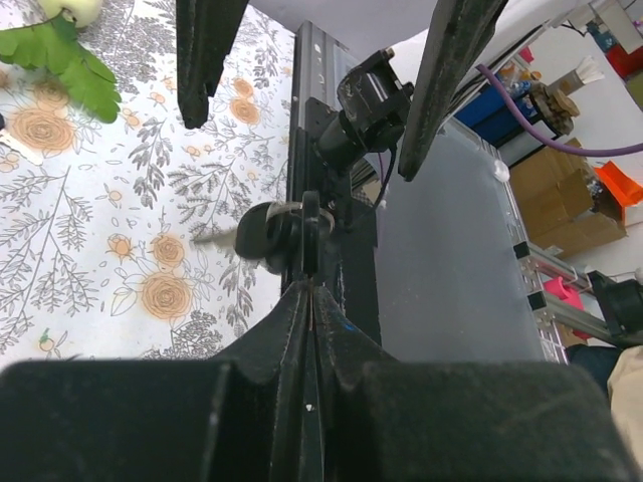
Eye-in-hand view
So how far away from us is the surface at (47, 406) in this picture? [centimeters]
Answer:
3.1 centimeters
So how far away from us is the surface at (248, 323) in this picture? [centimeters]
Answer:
35.7 centimeters
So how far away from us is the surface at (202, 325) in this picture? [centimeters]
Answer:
33.1 centimeters
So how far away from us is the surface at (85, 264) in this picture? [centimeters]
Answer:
29.8 centimeters
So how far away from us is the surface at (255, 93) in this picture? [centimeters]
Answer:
50.9 centimeters
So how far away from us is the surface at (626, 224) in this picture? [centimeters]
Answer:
194.0 centimeters
